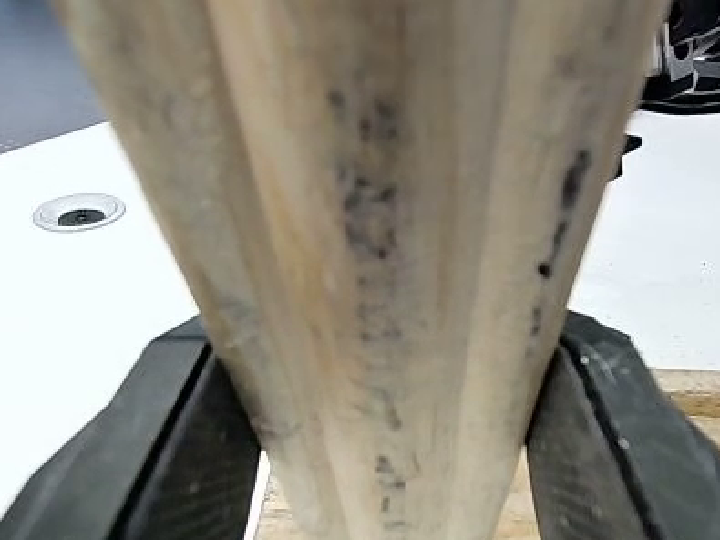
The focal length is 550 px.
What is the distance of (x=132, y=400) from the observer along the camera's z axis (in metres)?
0.066

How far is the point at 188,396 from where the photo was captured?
0.067m

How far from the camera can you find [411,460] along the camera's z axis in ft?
0.262

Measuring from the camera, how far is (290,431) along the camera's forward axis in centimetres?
8.0

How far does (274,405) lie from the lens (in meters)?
0.076

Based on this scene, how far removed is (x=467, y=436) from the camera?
0.254 feet

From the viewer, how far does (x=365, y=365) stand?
70 mm

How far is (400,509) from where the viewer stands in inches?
3.48

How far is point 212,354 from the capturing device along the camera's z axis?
2.83 inches
